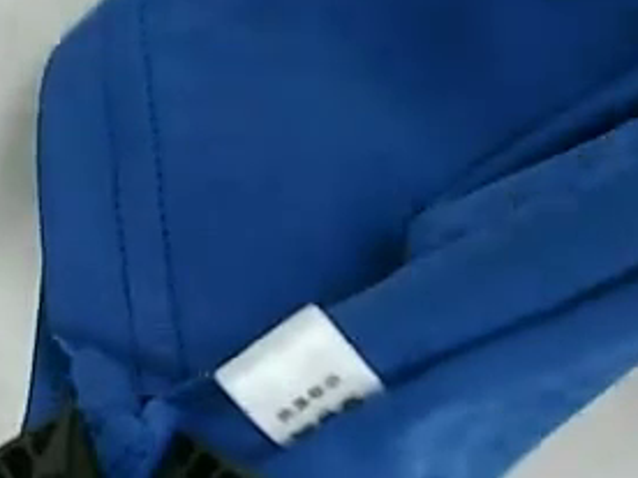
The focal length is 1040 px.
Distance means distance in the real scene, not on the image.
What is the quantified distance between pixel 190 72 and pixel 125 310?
0.04 metres

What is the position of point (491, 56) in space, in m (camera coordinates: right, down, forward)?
(0.027, -0.029, 0.178)

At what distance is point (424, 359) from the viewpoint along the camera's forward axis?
0.15 m

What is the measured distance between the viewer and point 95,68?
173mm

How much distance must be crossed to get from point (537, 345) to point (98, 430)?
0.06m

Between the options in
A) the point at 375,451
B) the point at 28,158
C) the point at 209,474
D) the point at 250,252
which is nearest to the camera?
the point at 209,474

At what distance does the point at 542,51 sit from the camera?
0.581 ft

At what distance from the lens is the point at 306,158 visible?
0.17 meters

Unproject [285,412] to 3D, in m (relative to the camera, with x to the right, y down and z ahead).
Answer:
(-0.005, 0.024, 0.145)

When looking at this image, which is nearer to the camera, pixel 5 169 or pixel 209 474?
pixel 209 474

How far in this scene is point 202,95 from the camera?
17.4cm

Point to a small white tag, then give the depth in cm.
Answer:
(301, 379), 14.4 cm

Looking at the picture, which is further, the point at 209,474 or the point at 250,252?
the point at 250,252

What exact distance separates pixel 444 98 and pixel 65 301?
0.231ft

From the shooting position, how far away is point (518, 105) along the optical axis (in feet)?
0.58

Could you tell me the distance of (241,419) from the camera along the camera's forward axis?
144mm

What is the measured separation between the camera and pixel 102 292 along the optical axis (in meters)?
0.17

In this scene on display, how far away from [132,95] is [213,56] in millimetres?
15
